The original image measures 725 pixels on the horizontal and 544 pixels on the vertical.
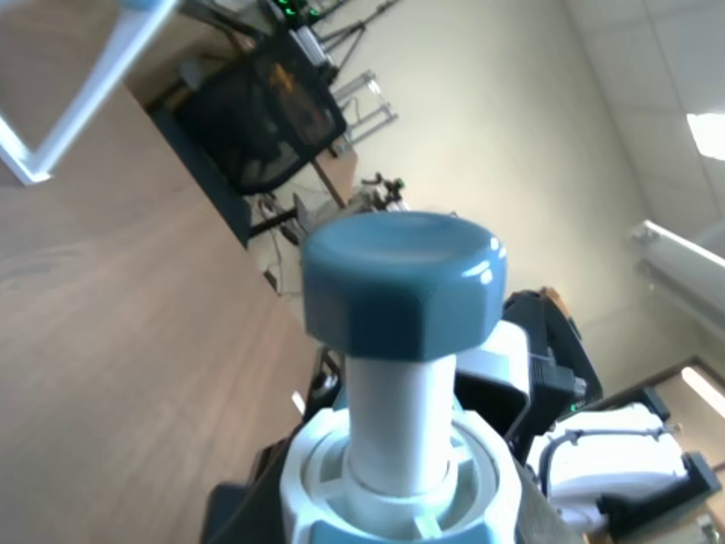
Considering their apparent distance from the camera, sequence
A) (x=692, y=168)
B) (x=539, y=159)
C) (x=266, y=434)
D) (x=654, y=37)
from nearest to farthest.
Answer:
1. (x=266, y=434)
2. (x=654, y=37)
3. (x=692, y=168)
4. (x=539, y=159)

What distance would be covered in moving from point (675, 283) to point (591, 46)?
6.271 feet

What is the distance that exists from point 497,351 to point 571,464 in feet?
0.785

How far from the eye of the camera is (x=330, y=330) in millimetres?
64

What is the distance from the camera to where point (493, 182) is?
3.495m

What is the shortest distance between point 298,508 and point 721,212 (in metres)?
3.466

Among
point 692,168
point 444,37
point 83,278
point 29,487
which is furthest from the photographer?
point 444,37

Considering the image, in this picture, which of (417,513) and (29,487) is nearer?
(417,513)

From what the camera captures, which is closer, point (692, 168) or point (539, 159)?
point (692, 168)

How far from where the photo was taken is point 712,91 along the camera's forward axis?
2.390 meters

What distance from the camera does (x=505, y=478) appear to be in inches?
2.93

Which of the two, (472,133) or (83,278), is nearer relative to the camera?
(83,278)

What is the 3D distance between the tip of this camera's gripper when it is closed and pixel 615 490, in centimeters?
33.2

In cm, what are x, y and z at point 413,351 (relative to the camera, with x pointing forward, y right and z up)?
(6.1, 0.6, -1.0)

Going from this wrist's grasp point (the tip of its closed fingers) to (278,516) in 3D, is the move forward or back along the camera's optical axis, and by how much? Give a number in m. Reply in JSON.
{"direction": "back", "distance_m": 0.029}

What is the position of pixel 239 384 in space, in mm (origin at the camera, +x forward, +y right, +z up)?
(693, -172, -158)

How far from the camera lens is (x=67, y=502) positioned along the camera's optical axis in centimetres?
38.2

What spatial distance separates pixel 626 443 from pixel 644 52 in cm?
310.6

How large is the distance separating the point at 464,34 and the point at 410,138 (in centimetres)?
75.7

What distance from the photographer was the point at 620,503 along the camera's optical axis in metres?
0.365

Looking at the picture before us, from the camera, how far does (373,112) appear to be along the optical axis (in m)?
3.334

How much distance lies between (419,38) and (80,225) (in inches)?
123.53

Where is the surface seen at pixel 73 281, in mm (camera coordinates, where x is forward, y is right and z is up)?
(505, -294, -10)

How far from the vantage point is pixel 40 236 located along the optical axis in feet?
1.626

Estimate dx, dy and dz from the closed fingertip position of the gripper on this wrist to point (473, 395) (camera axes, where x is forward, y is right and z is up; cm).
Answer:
(4.4, 2.9, 0.1)

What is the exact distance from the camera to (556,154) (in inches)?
135.48

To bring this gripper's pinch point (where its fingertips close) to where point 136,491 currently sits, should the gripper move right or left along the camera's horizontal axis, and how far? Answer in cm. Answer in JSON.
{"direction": "left", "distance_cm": 20.7}
